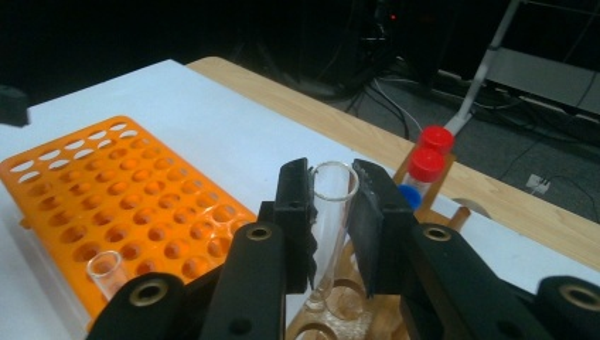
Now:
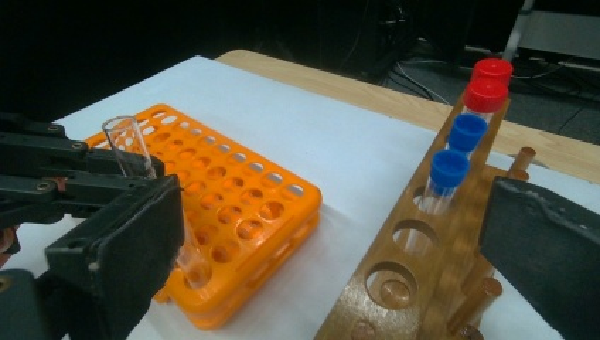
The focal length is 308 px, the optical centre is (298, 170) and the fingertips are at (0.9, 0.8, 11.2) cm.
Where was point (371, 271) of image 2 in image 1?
[299, 332]
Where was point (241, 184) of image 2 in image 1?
[192, 215]
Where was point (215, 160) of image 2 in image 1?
[170, 186]
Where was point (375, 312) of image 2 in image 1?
out of view
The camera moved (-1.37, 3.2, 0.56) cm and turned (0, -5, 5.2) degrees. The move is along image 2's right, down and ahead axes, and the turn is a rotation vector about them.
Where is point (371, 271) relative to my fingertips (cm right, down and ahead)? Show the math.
Match in image 1: (299, 332)
Lens distortion: small
Without the rotation = (299, 332) rotated by (0, 5, -5.2) degrees = (341, 331)
Parallax in y = 331 - 271 = 60 px
Pixels from centre = 331 - 170 = 161 px
Depth = (focal length · move down - pixels from centre · move ahead) / parallax = (308 · 3.2 - 161 · 0.56) / 60 = (985.6 - 90.16) / 60 = 895.44 / 60 = 14.9 cm
Right of the camera = (x - centre x) · depth / focal length = (371 - 298) · 14.9 / 308 = 3.5 cm
Down from the camera = (y - centre y) · depth / focal length = (271 - 170) · 14.9 / 308 = 4.9 cm
From the fingertips = (right, down, depth) - fingertips = (3.5, 4.9, 14.9) - (0.9, 0.8, 11.2) = (2.6, 4.1, 3.7) cm
Would the fingertips close on that exact spot? no
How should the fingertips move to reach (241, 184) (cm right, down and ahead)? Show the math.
Match in image 1: (192, 215)
Lens distortion: small
Without the rotation = (192, 215) rotated by (0, 5, -5.2) degrees = (226, 222)
Parallax in y = 222 - 184 = 38 px
Pixels from centre = 222 - 170 = 52 px
Depth = (focal length · move down - pixels from centre · move ahead) / parallax = (308 · 3.2 - 52 · 0.56) / 38 = (985.6 - 29.12) / 38 = 956.48 / 38 = 25.2 cm
Right of the camera = (x - centre x) · depth / focal length = (241 - 298) · 25.2 / 308 = -4.7 cm
Down from the camera = (y - centre y) · depth / focal length = (184 - 170) · 25.2 / 308 = 1.1 cm
From the fingertips = (right, down, depth) - fingertips = (-4.7, 1.1, 25.2) - (0.9, 0.8, 11.2) = (-5.6, 0.3, 14.0) cm
Would the fingertips close on that exact spot? no
